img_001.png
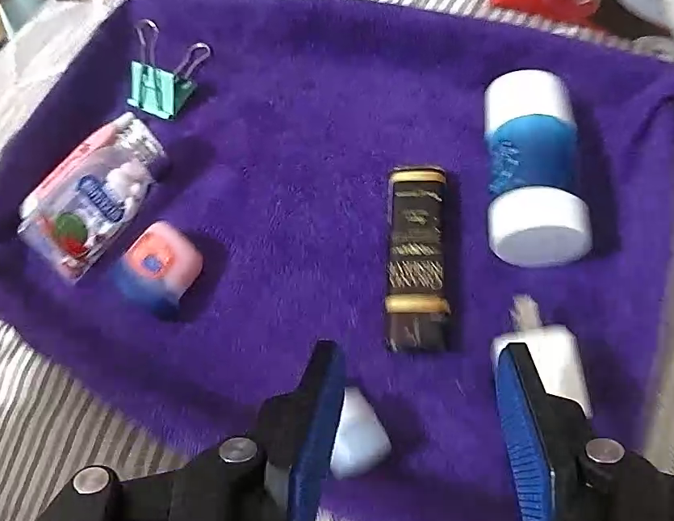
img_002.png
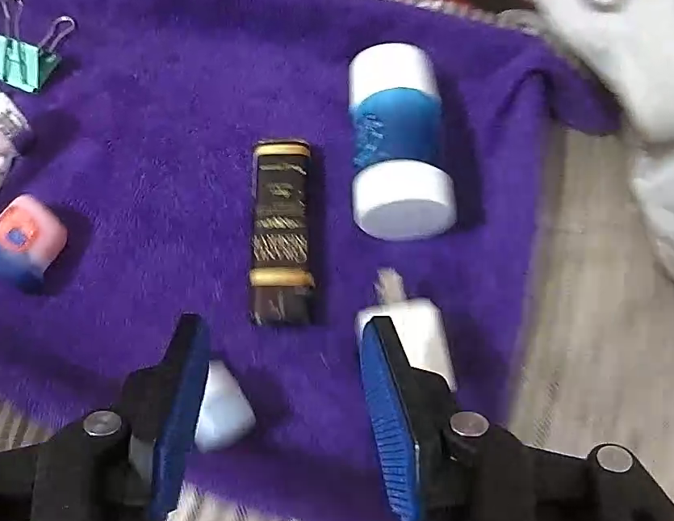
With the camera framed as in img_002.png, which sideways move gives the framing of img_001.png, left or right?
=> left
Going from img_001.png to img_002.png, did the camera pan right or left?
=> right
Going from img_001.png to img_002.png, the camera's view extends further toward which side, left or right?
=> right
